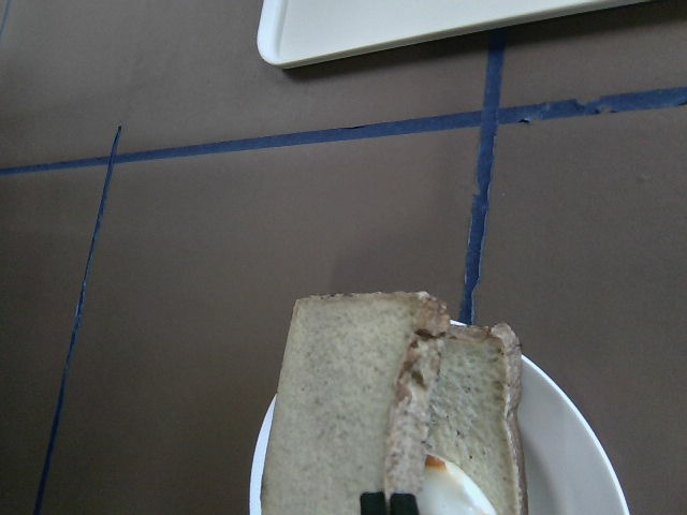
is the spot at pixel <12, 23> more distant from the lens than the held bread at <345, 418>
yes
